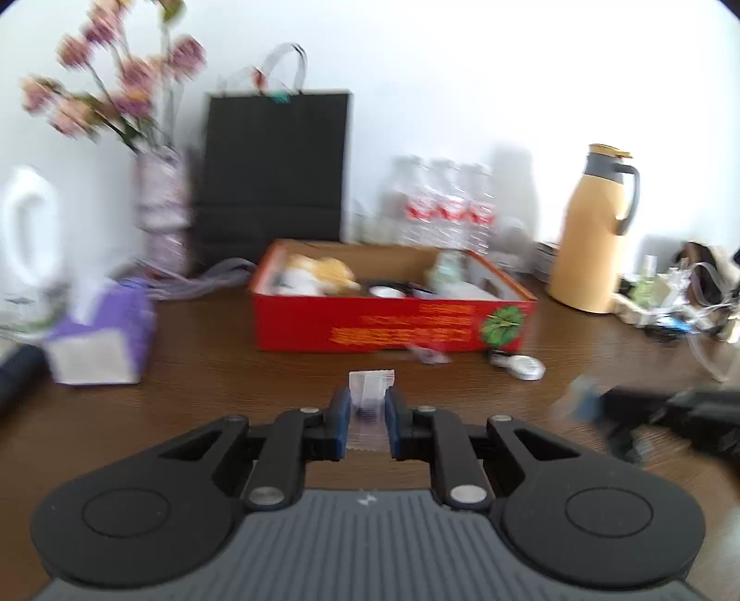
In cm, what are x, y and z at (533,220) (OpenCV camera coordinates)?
(35.8, -20.6, 71.0)

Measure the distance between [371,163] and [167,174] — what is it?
383 mm

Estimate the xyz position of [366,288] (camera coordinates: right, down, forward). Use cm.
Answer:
(-1.4, -3.6, 54.1)

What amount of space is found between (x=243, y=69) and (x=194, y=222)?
0.317 metres

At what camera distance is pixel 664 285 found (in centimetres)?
53.3

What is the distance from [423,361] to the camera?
380 mm

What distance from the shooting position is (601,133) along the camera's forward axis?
633mm

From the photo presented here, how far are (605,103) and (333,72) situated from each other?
2.157 ft

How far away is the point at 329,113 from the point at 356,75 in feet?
0.526

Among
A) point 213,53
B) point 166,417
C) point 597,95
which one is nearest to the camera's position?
point 166,417

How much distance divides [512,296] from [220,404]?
1.227ft

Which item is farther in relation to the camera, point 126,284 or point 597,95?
point 597,95

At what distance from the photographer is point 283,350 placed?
0.376 metres

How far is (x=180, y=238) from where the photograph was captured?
545 mm

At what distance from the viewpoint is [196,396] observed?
29.0cm

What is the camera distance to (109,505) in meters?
0.044

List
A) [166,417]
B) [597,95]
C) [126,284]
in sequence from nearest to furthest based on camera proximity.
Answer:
[166,417] → [126,284] → [597,95]

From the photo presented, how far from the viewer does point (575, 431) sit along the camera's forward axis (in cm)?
28.0

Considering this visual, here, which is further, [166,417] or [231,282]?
[231,282]

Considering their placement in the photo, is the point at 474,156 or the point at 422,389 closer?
the point at 422,389

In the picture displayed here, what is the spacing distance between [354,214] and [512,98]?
431 millimetres

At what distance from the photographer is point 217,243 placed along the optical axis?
0.553 meters

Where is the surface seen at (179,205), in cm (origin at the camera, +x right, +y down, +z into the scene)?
(-34.4, -18.6, 51.3)
